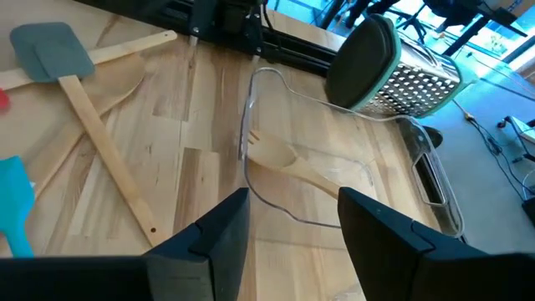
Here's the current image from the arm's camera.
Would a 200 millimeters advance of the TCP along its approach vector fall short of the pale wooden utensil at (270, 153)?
yep
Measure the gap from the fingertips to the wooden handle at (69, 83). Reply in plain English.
311 millimeters.
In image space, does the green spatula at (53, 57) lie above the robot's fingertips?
Yep.
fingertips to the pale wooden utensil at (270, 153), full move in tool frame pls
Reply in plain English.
It's 14 millimeters left, 74 millimeters down and 238 millimeters forward.
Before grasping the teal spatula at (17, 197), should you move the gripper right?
nope
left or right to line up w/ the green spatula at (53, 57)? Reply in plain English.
The answer is left.
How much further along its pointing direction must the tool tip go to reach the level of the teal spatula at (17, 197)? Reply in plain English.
Approximately 98 millimeters.
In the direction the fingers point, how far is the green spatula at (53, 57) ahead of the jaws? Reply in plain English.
I'd say 219 millimeters.
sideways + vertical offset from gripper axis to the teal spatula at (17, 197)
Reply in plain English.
Aligning the claw with the teal spatula at (17, 197) in gripper coordinates takes 223 millimeters left and 60 millimeters down.
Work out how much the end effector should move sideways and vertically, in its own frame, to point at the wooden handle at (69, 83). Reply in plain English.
To line the gripper up with the wooden handle at (69, 83) in its own frame, it should move 234 millimeters left and 22 millimeters up.
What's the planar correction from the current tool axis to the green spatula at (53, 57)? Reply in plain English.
Aligning the claw with the green spatula at (53, 57) in the gripper's own frame takes 256 millimeters left and 48 millimeters up.
